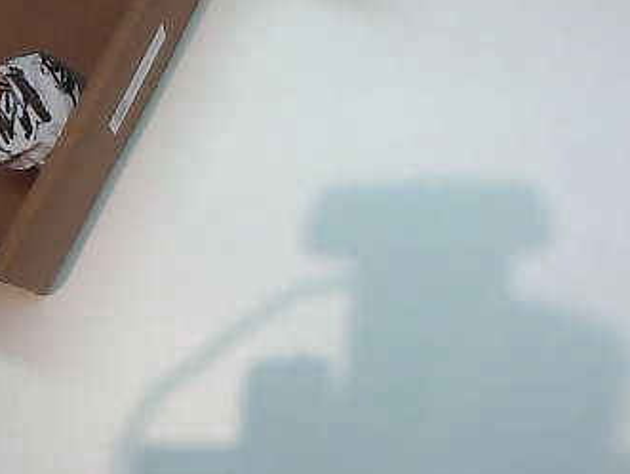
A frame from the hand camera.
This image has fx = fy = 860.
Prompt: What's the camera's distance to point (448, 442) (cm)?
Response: 33.4 centimetres

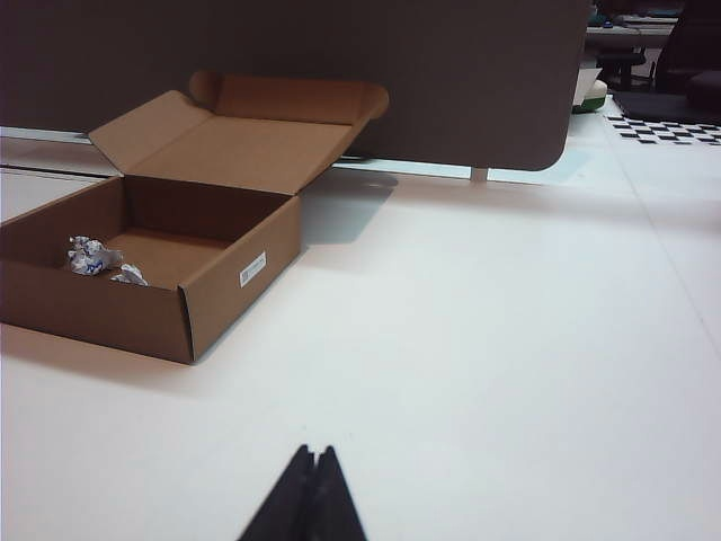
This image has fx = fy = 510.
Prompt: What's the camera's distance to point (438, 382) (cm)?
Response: 34.7 centimetres

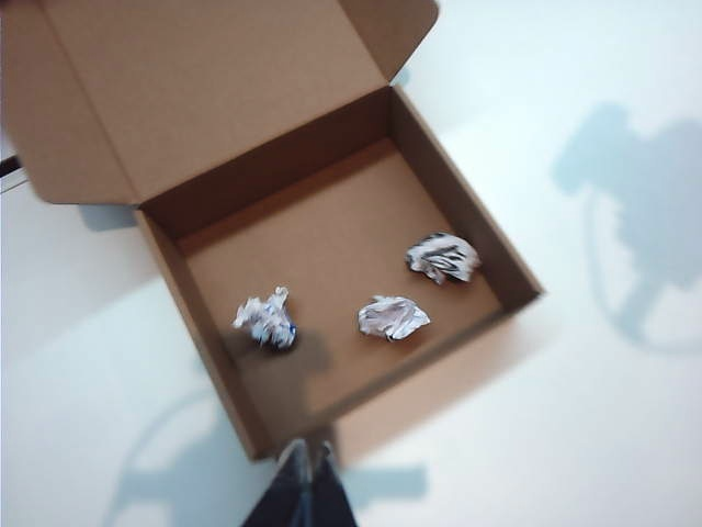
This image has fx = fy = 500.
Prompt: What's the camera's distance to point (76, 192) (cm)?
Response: 31.0 centimetres

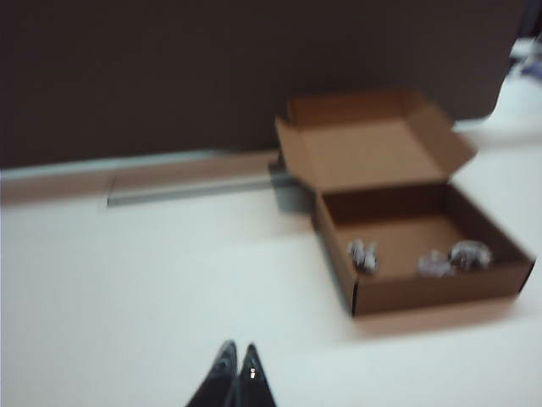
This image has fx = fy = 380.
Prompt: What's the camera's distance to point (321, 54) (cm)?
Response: 69.6 centimetres

